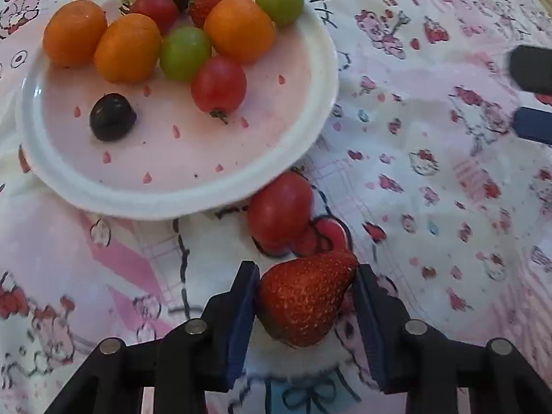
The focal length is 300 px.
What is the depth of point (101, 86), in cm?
14.2
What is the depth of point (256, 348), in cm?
11.6
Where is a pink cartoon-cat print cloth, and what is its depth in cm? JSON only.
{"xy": [487, 229], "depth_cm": 16.6}
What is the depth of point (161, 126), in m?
0.150
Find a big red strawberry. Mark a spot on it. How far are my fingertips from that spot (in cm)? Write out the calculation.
Where the fingertips would meet: at (303, 273), depth ≈ 13.1 cm
Big red strawberry: at (301, 294), depth ≈ 10.0 cm
Ahead = object depth - fingertip depth = 10.0 - 13.1 = -3.1 cm
Right of the fingertips ≈ -0.1 cm
Down from the fingertips ≈ 0.0 cm
Straight-line distance = √(ahead² + right² + down²) = √((-3.1)² + (-0.1)² + 0.0²) = 3.1 cm
